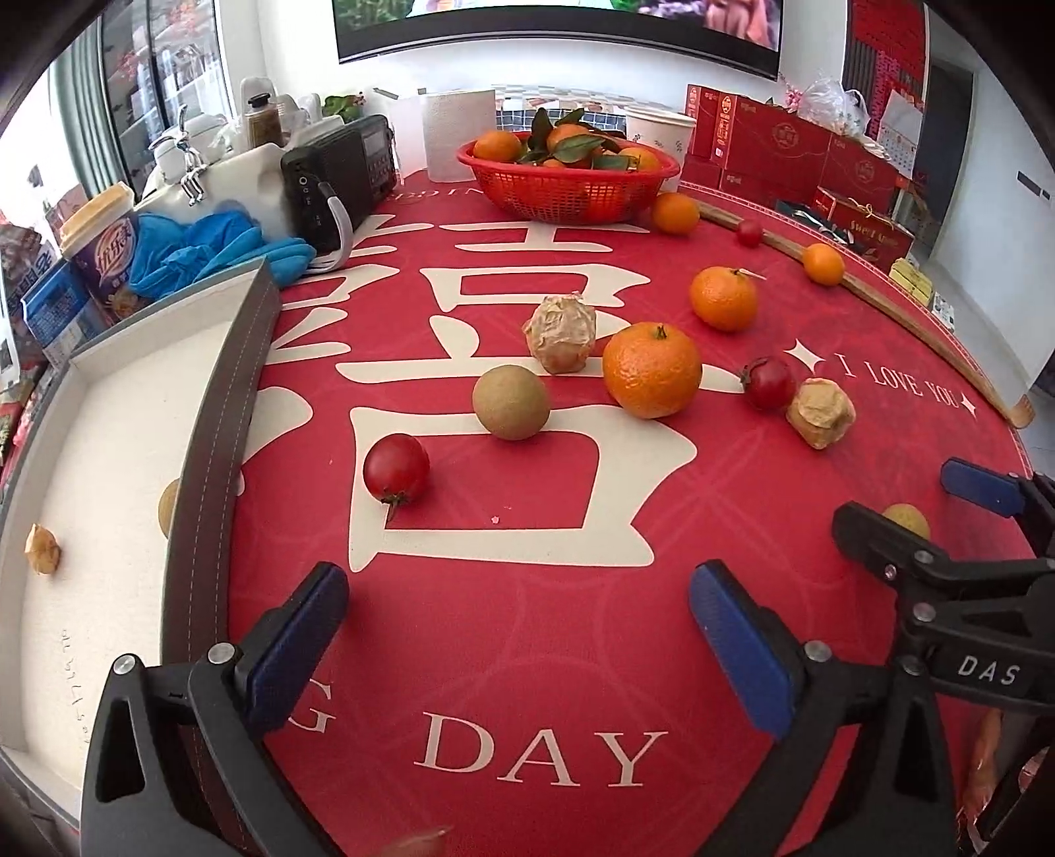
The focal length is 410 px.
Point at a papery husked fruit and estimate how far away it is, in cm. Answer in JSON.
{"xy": [560, 332], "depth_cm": 14.4}
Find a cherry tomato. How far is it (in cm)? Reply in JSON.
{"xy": [396, 469], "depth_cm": 11.7}
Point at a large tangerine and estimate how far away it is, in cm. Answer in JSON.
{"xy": [652, 370], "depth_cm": 12.8}
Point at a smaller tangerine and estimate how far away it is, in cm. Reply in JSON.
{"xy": [724, 297], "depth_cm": 16.2}
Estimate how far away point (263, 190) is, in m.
0.197
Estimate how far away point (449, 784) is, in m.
0.078
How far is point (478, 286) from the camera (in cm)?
20.5
